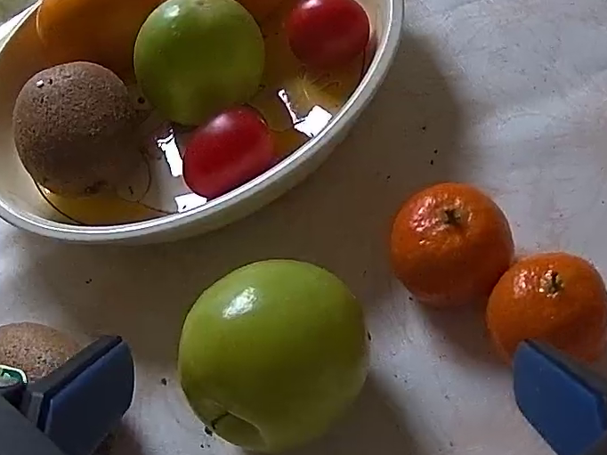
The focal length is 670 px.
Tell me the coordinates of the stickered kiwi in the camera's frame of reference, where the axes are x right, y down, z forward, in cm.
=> (-9.5, 5.3, 19.1)
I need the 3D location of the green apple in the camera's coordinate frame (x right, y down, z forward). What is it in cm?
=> (-1.1, 4.2, 16.6)
